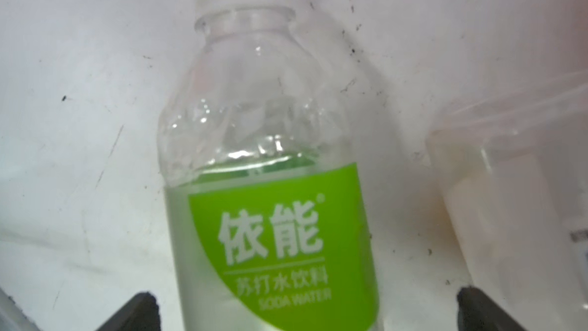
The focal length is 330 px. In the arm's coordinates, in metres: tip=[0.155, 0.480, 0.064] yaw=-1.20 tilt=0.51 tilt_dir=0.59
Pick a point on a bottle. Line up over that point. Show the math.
Bottle: pixel (274, 267)
Spot straight below the gripper: (300, 306)
Offset right in the image ~ -0.005 m
Offset up in the image ~ 0.015 m
Image right, in the arm's axes = (cos(yaw), sin(yaw)) = (cos(-1.20), sin(-1.20)) = (0.362, -0.932)
Image up, in the arm's axes = (-sin(yaw), cos(yaw)) = (0.932, 0.362)
Move = offset right * image right + offset up * image up = -0.005 * (0.362, -0.932) + 0.015 * (0.932, 0.362) = (0.012, 0.010) m
Goal = tip + move = (0.155, 0.480) + (0.012, 0.010) = (0.167, 0.490) m
Length of the move = sqrt(0.012**2 + 0.010**2) = 0.016 m
Lined up to begin with (within 0.02 m)? 0.016 < 0.02, so yes
